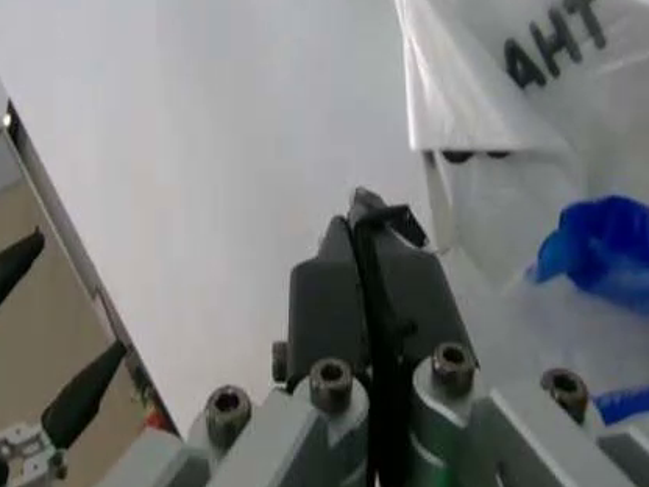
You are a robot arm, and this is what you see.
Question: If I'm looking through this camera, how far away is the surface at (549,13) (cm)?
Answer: It's roughly 33.4 cm from the lens.

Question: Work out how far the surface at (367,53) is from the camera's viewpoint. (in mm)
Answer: 447 mm.

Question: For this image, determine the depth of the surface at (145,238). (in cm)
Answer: Close to 78.4 cm.

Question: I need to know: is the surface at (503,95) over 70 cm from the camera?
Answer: nope

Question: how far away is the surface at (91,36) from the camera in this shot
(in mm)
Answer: Depth: 699 mm.

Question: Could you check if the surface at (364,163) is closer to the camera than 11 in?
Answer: nope

